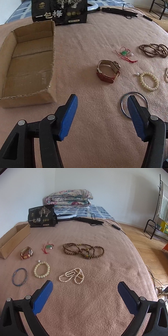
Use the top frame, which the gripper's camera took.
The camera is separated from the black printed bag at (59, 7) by 337 mm.
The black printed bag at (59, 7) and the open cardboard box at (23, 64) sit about 266 mm from each other.
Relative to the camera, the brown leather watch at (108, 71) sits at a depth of 270 mm.
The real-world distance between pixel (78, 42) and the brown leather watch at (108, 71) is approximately 144 mm.
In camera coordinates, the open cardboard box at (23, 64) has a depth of 275 mm.
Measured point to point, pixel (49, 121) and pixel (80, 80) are 187 mm apart.
